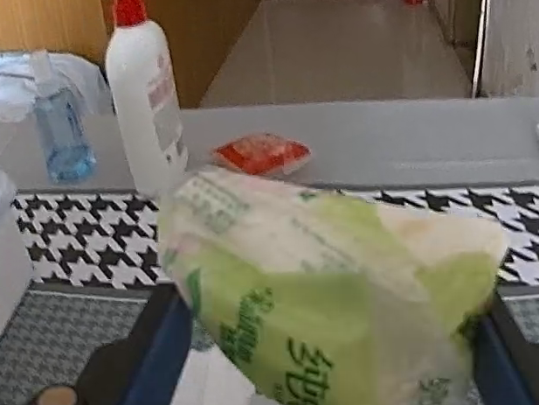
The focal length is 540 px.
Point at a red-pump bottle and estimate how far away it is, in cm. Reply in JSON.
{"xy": [146, 102], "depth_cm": 40.2}
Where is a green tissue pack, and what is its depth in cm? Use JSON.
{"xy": [325, 286], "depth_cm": 9.5}
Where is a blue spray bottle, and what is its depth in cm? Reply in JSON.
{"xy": [58, 129], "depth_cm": 44.8}
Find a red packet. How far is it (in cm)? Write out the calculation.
Location: (264, 155)
Edge pixels: (212, 155), (309, 155)
Span in the image = 309 − 212 = 97 px
Real span ≈ 8.7 cm
Distance = focal length × real span ÷ span in the image = 540 × 8.7 ÷ 97 = 48.4 cm
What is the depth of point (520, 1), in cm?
160.0
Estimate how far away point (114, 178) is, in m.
0.47
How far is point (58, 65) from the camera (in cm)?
136.8
